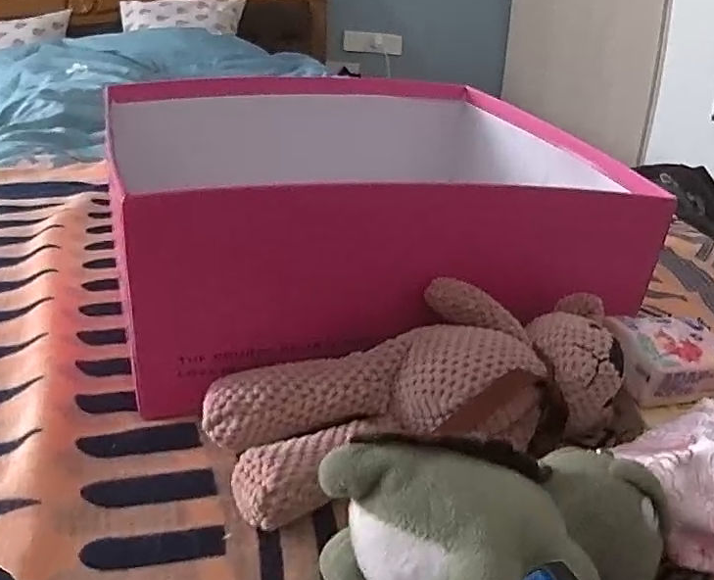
So how far away from us is the open pink box at (366, 255) in this picture? Say it as you would aloud.
Two hundred fifty-seven millimetres
Depth estimate for the point at (680, 402), please. Say it as you would aloud.
Two hundred seventy-six millimetres
How far back from the lens is the point at (507, 512)? Say it as you would aloud.
One hundred forty-eight millimetres
How far is the small printed box at (681, 358) from me, looking through this camera? Say it as you would aloud.
Two hundred sixty-eight millimetres
